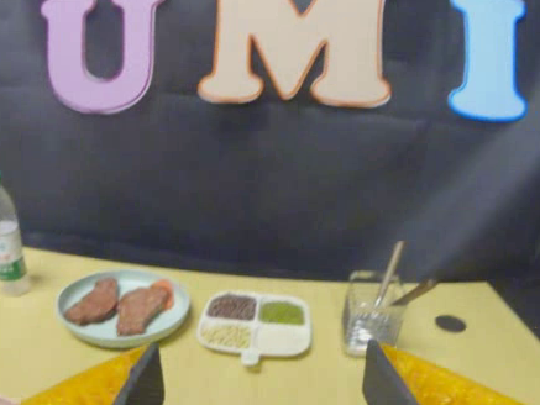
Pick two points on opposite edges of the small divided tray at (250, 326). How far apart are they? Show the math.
Actual size ≈ 16.0 cm
Edges: (199, 321), (311, 334)
Size in the image = √((311 - 199)² + (334 - 321)²) = 113 px
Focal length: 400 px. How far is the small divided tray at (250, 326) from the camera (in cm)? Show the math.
Depth = focal length · actual size / size in the image = 400 · 16.0 / 113 = 56.6 cm
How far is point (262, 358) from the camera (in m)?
0.49
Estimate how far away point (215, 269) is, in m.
0.77
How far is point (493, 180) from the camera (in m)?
0.63
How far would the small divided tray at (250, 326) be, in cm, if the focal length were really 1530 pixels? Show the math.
Depth = focal length · actual size / size in the image = 1530 · 16.0 / 113 = 216.6 cm
